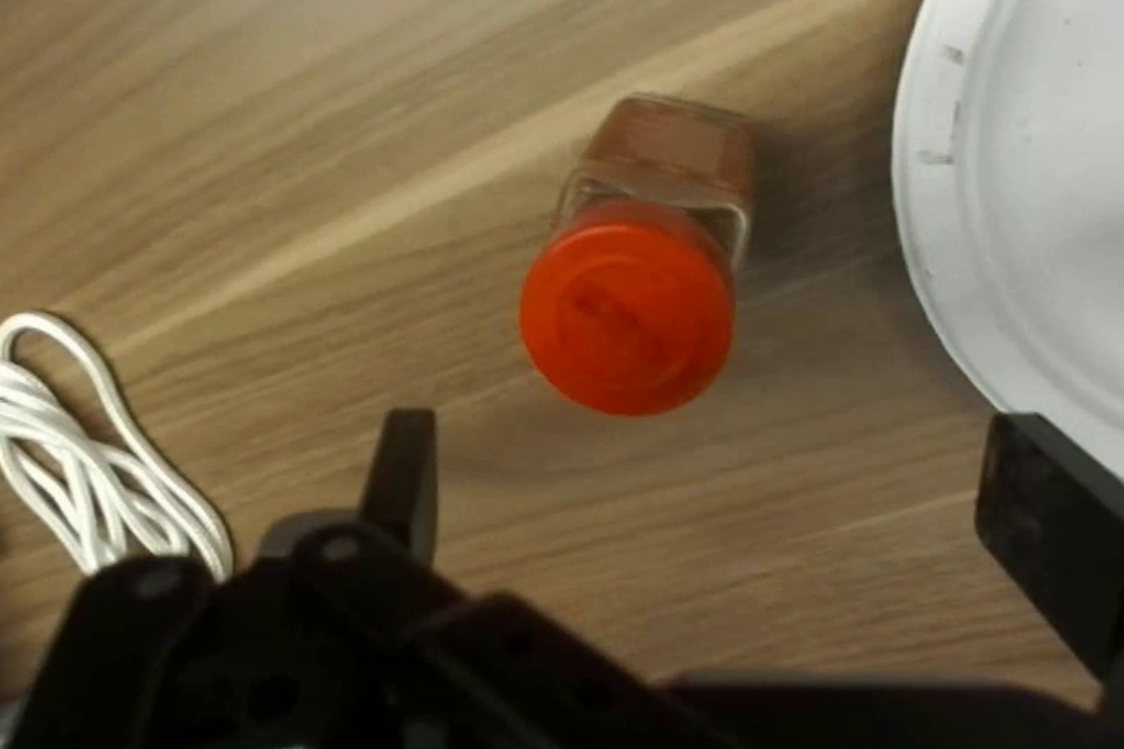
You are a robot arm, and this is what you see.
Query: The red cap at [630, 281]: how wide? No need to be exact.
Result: 42 millimeters
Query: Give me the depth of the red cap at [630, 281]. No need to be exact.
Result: 200 millimeters
